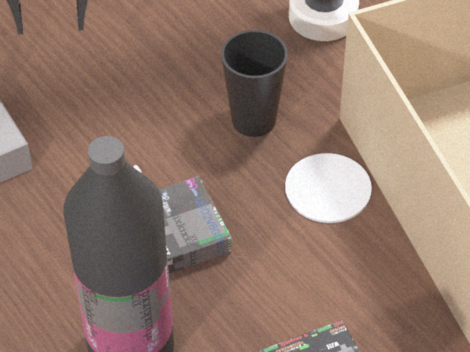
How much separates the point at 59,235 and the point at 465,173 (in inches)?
17.95

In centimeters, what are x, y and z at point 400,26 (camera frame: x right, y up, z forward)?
(18.1, 16.4, 144.8)

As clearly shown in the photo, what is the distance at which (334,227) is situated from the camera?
144.1 centimetres

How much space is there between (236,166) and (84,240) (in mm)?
381

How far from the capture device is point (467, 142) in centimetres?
151.2

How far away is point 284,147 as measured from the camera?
151.3cm

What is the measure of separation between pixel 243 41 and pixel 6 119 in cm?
27.8

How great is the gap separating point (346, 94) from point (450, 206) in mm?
249

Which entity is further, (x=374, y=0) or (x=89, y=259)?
(x=374, y=0)

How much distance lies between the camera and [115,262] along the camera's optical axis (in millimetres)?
1158

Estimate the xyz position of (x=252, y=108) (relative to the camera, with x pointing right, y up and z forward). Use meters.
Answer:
(0.020, 0.076, 1.476)

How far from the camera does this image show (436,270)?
1.378 m

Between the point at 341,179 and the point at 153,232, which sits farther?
the point at 341,179

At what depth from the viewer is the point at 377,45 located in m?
1.458

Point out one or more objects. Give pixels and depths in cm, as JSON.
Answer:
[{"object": "box", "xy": [192, 225], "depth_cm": 141.0}, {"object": "bottle", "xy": [119, 254], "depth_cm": 115.0}]

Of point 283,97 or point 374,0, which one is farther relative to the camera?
point 374,0

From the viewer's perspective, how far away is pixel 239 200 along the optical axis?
146.5 cm

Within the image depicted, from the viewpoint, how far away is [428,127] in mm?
1526
